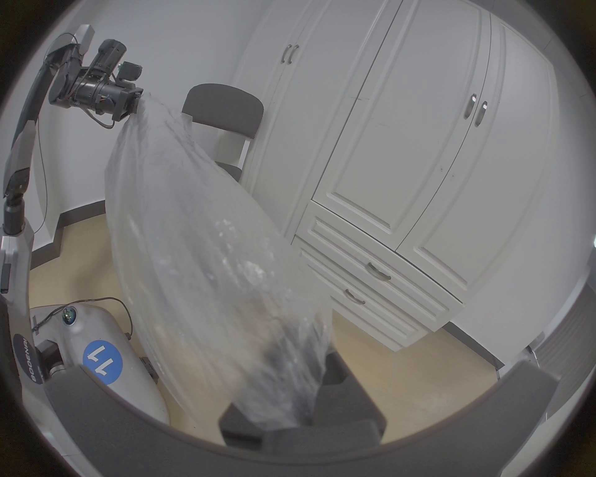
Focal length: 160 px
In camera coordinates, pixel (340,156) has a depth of 560 mm.
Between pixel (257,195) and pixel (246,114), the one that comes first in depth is pixel (246,114).
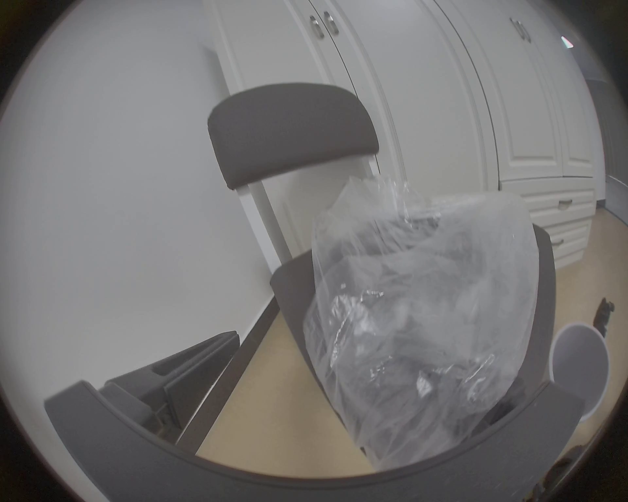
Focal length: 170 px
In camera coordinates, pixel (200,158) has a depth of 553 mm.
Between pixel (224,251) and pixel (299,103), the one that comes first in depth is pixel (299,103).
